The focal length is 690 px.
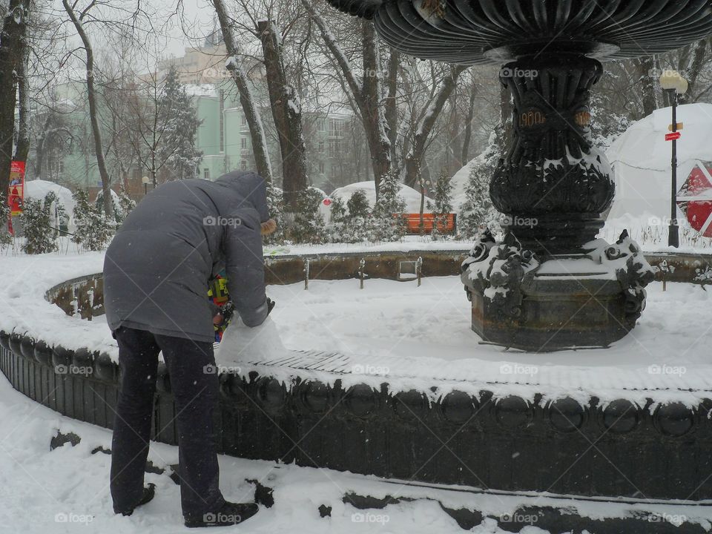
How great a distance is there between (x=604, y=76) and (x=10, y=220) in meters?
22.0

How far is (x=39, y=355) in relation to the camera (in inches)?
162

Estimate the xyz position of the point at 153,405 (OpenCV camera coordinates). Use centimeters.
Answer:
(-101, 69, 346)

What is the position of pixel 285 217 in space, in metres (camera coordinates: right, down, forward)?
(-1.68, -1.17, 16.39)

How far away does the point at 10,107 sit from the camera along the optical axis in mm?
16406

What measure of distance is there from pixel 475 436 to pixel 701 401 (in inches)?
36.3

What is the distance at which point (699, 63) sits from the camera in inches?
966

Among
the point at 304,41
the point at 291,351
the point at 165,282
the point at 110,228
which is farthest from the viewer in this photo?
the point at 304,41

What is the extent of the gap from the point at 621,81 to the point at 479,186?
55.8ft

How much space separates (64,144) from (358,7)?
5205 centimetres

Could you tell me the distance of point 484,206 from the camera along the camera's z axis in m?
19.1

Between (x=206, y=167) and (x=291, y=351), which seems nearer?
(x=291, y=351)

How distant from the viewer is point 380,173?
21188 mm

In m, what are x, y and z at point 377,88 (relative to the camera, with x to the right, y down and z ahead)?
(0.67, -5.45, 21.14)

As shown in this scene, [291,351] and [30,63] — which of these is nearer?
[291,351]

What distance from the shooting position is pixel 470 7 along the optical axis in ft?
14.9

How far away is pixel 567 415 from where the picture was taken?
2842 millimetres

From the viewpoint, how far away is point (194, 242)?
3055 millimetres

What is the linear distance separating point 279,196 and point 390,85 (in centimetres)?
921

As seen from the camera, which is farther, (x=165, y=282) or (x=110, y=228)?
(x=110, y=228)

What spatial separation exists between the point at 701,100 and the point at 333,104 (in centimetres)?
2256

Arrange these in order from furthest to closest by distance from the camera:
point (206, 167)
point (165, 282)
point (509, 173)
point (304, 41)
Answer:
point (206, 167) > point (304, 41) > point (509, 173) > point (165, 282)

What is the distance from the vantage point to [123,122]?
4822 centimetres
